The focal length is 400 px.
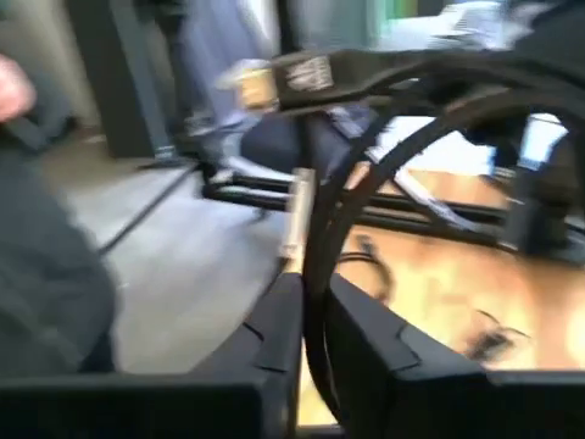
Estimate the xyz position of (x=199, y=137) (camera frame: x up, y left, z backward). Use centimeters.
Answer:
(15.8, 17.9, -75.2)

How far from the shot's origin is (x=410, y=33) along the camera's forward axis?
48.49 inches

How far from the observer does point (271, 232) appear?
2050 mm

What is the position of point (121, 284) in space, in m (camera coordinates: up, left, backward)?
(-0.331, 0.873, -1.974)

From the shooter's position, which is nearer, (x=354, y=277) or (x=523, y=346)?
(x=523, y=346)

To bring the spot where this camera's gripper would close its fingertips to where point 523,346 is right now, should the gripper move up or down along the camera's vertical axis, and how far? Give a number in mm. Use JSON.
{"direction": "down", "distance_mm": 136}

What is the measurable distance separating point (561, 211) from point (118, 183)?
283.5cm

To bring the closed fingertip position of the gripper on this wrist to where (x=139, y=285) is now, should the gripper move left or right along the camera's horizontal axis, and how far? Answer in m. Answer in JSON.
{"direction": "left", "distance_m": 0.771}

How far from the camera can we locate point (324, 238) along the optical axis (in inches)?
3.80

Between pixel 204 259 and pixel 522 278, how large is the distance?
1.633 metres

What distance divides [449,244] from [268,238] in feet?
4.708

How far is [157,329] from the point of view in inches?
66.55

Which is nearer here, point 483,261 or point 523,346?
point 523,346

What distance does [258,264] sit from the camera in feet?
6.203

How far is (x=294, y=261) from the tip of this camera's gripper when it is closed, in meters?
0.558

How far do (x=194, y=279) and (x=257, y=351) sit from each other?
6.253 ft

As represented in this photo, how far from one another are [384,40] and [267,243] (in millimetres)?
1092

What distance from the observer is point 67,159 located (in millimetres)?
3352

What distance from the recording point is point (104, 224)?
2.441 m

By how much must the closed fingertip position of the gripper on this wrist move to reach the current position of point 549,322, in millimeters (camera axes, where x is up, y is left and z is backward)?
(-111, -316, -395)

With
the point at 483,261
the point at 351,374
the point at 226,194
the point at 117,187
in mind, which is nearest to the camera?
the point at 351,374

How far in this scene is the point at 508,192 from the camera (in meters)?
0.690

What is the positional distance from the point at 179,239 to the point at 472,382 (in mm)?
2224

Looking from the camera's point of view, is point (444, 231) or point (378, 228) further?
point (378, 228)

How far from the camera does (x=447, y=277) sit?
58.7 cm

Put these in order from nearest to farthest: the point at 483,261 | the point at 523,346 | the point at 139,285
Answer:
1. the point at 523,346
2. the point at 483,261
3. the point at 139,285

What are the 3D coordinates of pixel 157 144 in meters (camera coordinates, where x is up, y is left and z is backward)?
(0.565, 1.015, -2.932)
